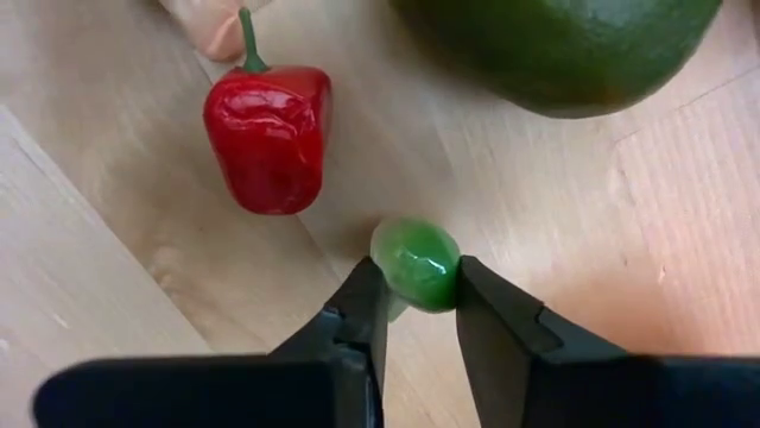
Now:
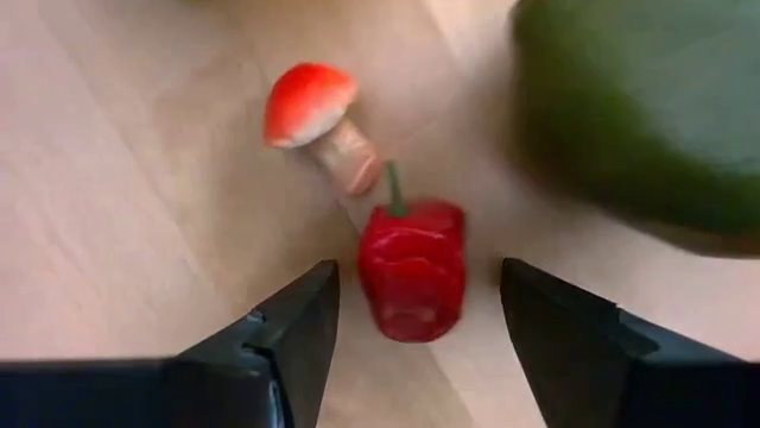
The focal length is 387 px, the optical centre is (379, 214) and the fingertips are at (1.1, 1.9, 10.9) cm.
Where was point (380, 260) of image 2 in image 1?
[228, 116]
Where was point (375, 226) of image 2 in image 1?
[226, 80]
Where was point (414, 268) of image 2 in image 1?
[265, 126]
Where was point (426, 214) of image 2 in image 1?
[285, 73]
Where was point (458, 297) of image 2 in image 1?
[318, 173]
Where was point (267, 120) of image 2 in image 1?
out of view
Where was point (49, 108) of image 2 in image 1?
out of view
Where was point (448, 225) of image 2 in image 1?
[310, 92]
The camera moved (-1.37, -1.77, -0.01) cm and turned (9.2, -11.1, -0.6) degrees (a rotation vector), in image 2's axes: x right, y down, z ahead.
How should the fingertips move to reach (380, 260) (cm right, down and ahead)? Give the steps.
Match in image 1: (228, 116)
Lens distortion: small
With the camera's turn undone = (228, 116) rotated by (-9.2, 11.1, 0.6) degrees = (313, 183)
Shift in y = 183 - 260 = -77 px
Pixels from centre = 183 - 214 = -31 px
Depth = (focal length * move down - pixels from centre * move ahead) / shift = (387 * (-1.77) - (-31) * (-0.01)) / (-77) = (-684.99 - 0.31) / (-77) = -685.3 / (-77) = 8.9 cm
Right of the camera = (x - centre x) * depth / focal length = (380 - 379) * 8.9 / 387 = 0.0 cm
Down from the camera = (y - centre y) * depth / focal length = (260 - 214) * 8.9 / 387 = 1.1 cm
Offset = (right, down, depth) - fingertips = (0.0, 1.1, 8.9) - (1.1, 1.9, 10.9) = (-1.1, -0.8, -2.0) cm
Between the fingers? maybe
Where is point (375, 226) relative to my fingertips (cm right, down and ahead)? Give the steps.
Match in image 1: (226, 80)
Lens distortion: small
With the camera's turn undone = (226, 80) rotated by (-9.2, 11.1, 0.6) degrees = (313, 151)
Shift in y = 151 - 226 = -75 px
Pixels from centre = 151 - 214 = -63 px
Depth = (focal length * move down - pixels from centre * move ahead) / shift = (387 * (-1.77) - (-63) * (-0.01)) / (-75) = (-684.99 - 0.63) / (-75) = -685.62 / (-75) = 9.1 cm
Right of the camera = (x - centre x) * depth / focal length = (375 - 379) * 9.1 / 387 = -0.1 cm
Down from the camera = (y - centre y) * depth / focal length = (226 - 214) * 9.1 / 387 = 0.3 cm
Offset = (right, down, depth) - fingertips = (-0.1, 0.3, 9.1) - (1.1, 1.9, 10.9) = (-1.2, -1.6, -1.8) cm
Between the fingers? no
